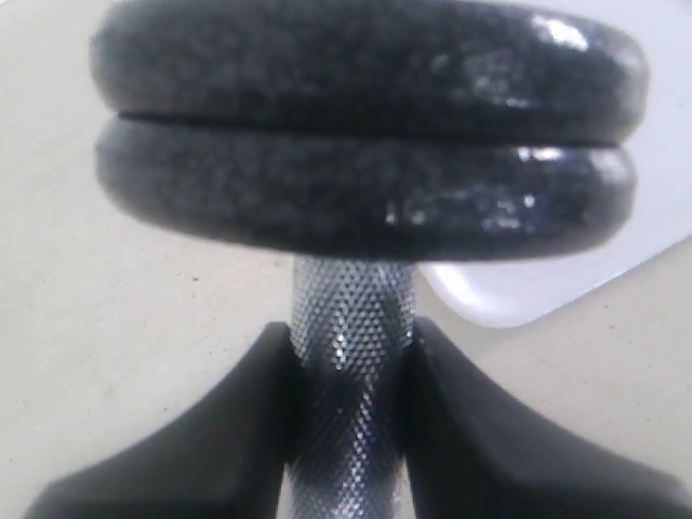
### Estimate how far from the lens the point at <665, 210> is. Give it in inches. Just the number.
10.4

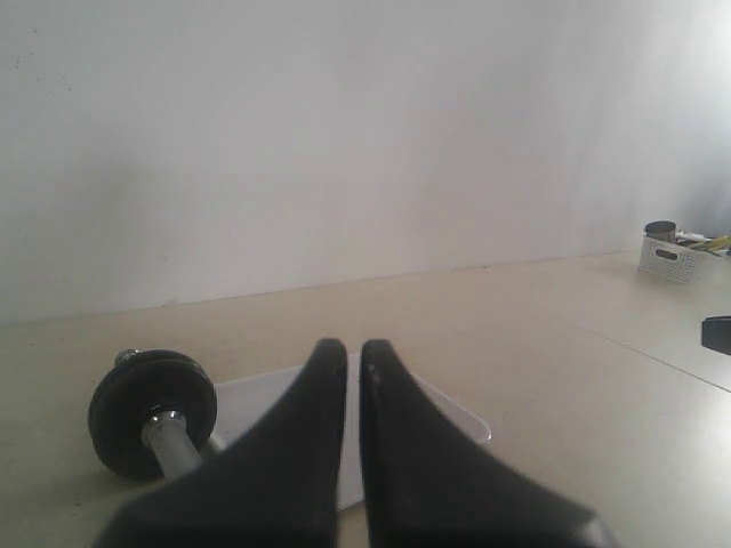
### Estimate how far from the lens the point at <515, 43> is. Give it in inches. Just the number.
33.9

